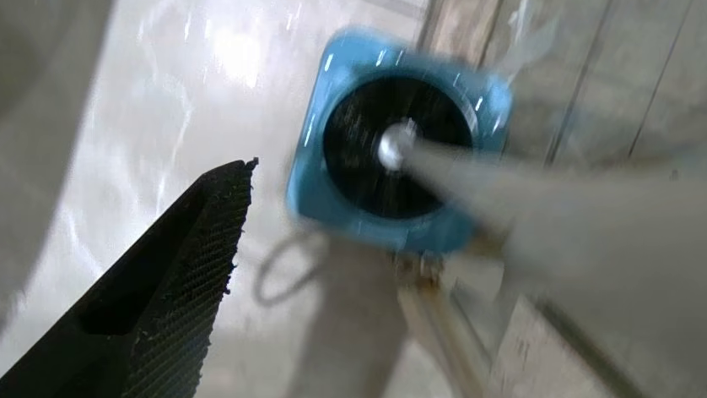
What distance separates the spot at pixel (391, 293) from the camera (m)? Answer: approximately 0.482 m
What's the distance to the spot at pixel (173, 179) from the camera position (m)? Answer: approximately 0.452 m
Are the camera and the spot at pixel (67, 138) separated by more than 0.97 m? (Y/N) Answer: N
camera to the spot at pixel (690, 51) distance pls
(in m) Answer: approximately 0.427 m
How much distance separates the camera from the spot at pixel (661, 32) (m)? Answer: approximately 0.421 m
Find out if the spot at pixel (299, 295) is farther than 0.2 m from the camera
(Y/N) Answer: Y
